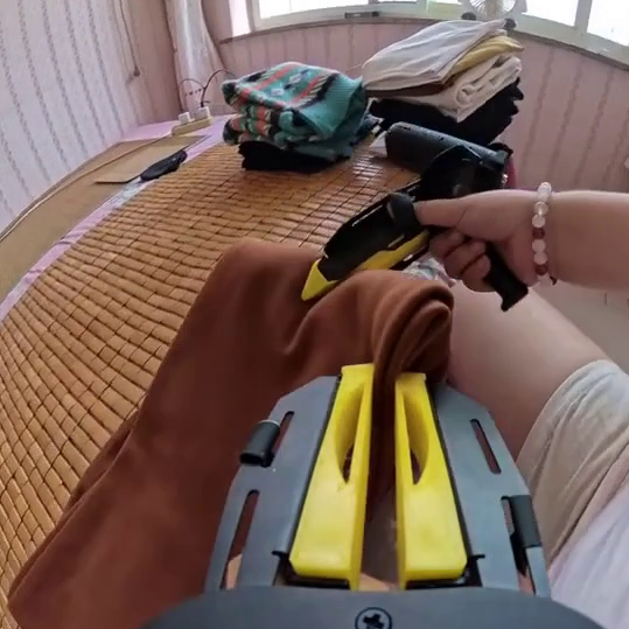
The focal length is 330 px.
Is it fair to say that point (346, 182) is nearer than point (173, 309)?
No

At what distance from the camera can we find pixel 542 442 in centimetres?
21.8

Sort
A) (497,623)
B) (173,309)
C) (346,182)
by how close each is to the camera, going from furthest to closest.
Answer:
(346,182) → (173,309) → (497,623)

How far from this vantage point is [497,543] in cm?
5.0

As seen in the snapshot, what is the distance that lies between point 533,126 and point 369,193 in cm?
130.7

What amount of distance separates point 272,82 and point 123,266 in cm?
62.8

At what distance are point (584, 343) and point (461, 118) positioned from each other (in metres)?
0.655

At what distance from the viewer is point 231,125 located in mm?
890

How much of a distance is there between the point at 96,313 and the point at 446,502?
0.755 meters

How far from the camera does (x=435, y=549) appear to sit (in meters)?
0.053

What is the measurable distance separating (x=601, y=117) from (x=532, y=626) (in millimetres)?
1962

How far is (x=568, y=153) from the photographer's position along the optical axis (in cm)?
126.9

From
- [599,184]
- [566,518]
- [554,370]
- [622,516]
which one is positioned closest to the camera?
[622,516]

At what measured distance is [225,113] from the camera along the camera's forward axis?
1.635m

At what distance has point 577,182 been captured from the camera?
4.365 ft

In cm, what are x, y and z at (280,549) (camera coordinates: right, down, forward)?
(-0.9, 4.8, 5.8)

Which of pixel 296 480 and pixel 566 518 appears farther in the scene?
pixel 566 518

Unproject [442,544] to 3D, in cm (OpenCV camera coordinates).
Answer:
(2.5, 4.8, 5.3)

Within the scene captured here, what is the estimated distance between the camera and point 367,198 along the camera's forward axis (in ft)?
2.379

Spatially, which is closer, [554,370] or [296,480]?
[296,480]

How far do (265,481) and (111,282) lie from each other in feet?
2.538

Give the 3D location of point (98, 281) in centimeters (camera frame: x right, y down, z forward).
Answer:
(-51.6, -9.2, 71.0)

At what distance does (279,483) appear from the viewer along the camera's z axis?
7.4 centimetres
